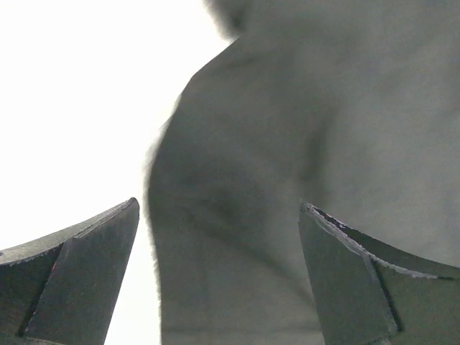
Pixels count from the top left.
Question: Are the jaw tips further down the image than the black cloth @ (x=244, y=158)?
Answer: Yes.

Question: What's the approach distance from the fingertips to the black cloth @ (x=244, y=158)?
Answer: 0.069 m more.

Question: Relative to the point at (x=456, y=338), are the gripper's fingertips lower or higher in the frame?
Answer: The gripper's fingertips are higher in the frame.

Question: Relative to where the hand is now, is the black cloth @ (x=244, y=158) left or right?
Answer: The black cloth @ (x=244, y=158)? right.

